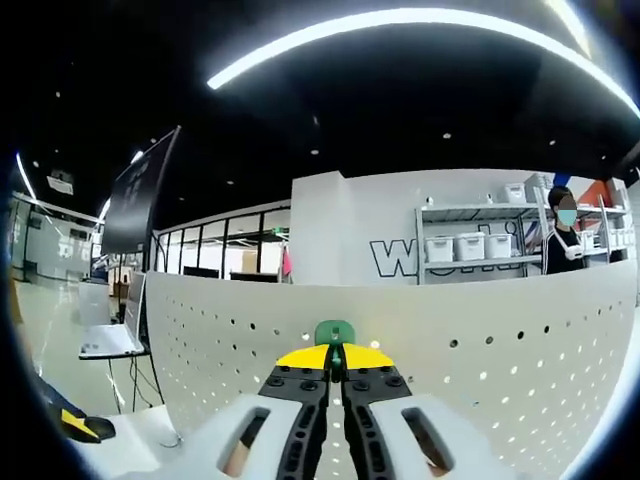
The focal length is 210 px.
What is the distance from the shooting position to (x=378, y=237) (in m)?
2.65

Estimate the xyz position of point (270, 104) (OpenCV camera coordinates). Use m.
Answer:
(-0.641, -1.475, 1.781)

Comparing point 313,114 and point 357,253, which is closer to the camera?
point 313,114

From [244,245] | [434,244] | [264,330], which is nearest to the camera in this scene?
[264,330]

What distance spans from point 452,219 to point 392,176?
1022 millimetres

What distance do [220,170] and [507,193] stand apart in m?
3.89

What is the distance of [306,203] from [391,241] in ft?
4.16

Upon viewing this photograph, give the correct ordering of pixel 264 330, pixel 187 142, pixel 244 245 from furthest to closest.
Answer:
1. pixel 244 245
2. pixel 187 142
3. pixel 264 330

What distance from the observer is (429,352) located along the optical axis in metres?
0.11

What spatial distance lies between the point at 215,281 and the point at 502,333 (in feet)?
0.81

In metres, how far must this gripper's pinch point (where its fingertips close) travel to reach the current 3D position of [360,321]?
0.01

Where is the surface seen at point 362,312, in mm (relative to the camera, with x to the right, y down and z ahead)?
(20, 44, 133)

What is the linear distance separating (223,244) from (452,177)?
4.45 m

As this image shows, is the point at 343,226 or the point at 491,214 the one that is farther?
the point at 343,226

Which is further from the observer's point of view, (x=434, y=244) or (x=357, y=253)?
(x=357, y=253)

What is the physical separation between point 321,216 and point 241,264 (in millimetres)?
2190

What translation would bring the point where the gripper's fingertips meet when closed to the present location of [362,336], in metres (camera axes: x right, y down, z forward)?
(0.009, 0.004, 0.002)

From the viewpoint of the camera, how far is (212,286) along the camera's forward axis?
0.19 metres

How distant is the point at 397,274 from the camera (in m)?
2.49

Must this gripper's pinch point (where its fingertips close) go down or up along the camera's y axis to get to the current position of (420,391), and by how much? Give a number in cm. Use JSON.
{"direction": "down", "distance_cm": 4.3}

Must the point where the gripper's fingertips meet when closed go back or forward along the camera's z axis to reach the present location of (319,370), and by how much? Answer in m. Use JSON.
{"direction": "back", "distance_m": 0.053}

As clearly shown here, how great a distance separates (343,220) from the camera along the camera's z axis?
2746 mm

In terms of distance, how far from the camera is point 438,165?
2.50m

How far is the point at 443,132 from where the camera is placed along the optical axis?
1.95m

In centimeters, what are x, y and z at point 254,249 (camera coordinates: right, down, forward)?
(-150.9, 7.2, 393.4)

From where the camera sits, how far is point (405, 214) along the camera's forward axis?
101.31 inches

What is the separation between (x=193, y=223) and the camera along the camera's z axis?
4627 mm
